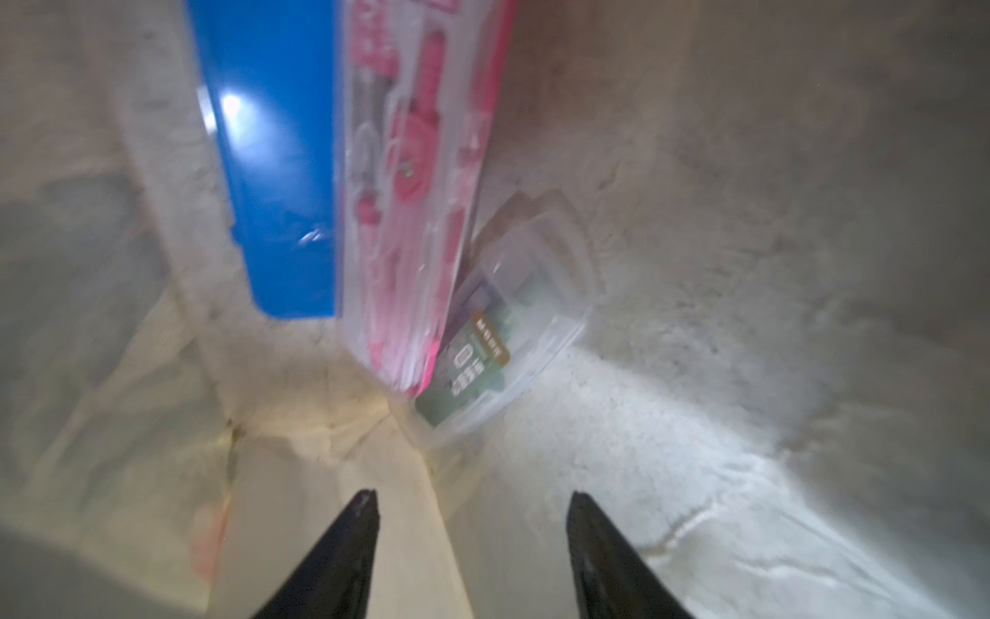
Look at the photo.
* **TCP lateral offset to the blue case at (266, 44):** Left: 6.7 cm
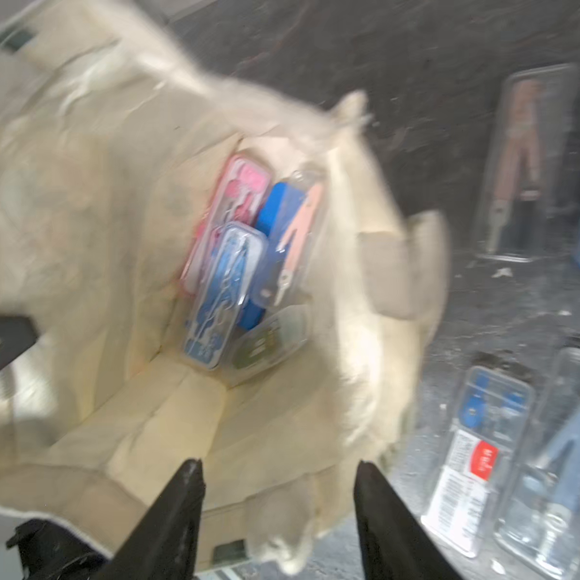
* **TCP lateral offset to the red label:** Right: 15.1 cm
